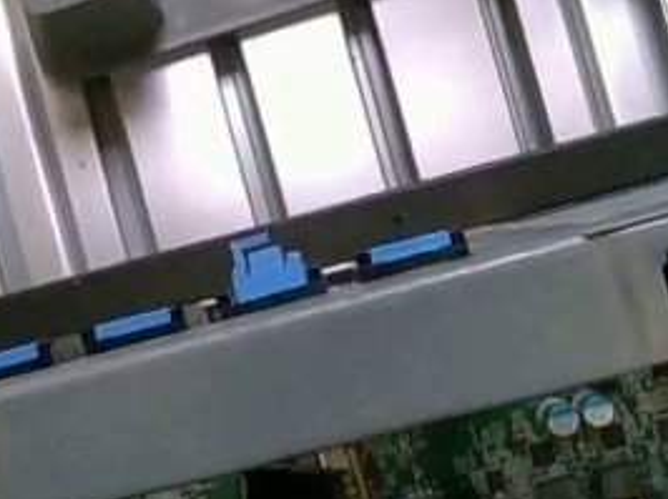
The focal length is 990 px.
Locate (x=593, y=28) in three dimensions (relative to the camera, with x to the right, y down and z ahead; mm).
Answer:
(73, -63, 292)

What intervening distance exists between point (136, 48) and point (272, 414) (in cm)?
19.0

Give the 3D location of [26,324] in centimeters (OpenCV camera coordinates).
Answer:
(-8.7, 2.1, 27.1)

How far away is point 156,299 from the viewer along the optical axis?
271 millimetres

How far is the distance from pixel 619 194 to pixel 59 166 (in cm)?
15.6

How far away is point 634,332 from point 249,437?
0.152 ft

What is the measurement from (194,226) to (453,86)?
0.278 ft

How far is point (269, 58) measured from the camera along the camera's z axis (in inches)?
11.36

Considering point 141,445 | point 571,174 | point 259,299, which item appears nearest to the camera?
point 141,445

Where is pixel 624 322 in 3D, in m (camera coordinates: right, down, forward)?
(0.033, 0.008, 0.119)

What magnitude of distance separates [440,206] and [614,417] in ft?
0.232

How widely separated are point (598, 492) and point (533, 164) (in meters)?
0.088

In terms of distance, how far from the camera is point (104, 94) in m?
0.287

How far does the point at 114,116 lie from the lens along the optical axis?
287mm

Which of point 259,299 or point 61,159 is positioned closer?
point 259,299

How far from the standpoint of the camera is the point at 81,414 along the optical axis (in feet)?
0.382

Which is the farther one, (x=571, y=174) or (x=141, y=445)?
(x=571, y=174)

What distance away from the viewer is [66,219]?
0.937 ft

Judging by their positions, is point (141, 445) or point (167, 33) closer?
point (141, 445)

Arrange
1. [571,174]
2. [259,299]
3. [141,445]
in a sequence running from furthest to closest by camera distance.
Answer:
[571,174], [259,299], [141,445]

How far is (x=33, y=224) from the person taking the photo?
285 mm

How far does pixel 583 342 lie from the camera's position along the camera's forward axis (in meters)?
0.119

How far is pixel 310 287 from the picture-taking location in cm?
13.9
